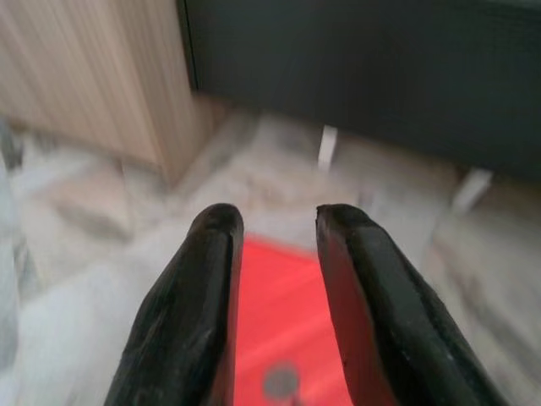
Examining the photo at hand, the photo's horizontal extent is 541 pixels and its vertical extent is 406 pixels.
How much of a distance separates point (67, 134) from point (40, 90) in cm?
14.1

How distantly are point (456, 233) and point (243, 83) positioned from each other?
26.80 inches

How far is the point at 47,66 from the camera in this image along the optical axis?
0.767m

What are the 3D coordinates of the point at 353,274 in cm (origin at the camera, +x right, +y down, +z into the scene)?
(1.6, 1.5, 6.8)

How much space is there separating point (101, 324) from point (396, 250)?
84.0 cm

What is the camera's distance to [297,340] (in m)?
0.315

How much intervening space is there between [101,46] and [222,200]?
18.23 inches

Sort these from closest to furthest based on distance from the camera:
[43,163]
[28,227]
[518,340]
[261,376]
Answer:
[261,376], [518,340], [28,227], [43,163]

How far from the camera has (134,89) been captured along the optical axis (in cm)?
71.8

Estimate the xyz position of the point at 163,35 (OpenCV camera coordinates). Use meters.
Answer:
(-0.229, -0.350, 0.718)

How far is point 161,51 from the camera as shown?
0.728 meters

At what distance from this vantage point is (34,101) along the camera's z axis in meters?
0.892

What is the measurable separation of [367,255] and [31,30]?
88.9cm

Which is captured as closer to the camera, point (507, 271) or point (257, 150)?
point (507, 271)

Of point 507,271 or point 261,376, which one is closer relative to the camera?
point 261,376

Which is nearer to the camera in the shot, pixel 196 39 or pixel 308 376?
pixel 308 376

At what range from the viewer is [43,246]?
0.860 m

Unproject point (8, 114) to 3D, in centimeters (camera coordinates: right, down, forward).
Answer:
(-76.8, -25.1, 99.1)

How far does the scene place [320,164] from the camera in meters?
1.036

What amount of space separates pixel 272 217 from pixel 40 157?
735mm

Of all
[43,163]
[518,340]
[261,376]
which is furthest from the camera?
[43,163]

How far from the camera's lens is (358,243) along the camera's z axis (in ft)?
0.232

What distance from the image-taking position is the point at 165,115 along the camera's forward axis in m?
0.813
